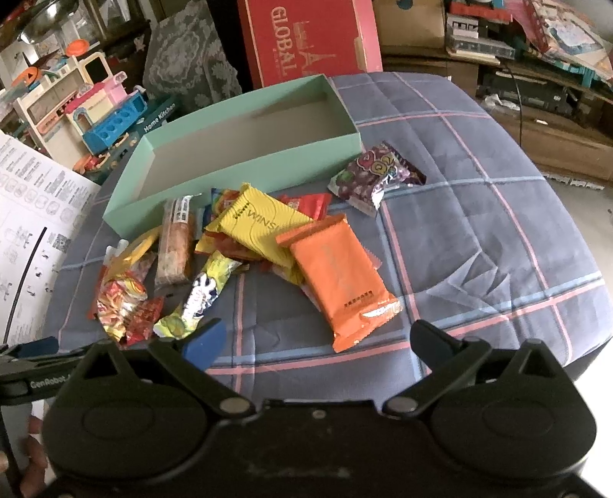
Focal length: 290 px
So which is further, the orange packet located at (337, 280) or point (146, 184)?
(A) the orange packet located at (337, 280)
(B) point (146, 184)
B
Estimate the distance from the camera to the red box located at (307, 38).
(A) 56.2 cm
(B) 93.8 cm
A
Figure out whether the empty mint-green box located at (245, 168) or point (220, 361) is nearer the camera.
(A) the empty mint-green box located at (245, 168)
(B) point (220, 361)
B
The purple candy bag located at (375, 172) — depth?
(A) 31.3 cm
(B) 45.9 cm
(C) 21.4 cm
A
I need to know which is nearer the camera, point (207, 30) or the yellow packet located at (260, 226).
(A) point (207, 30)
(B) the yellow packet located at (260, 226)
B
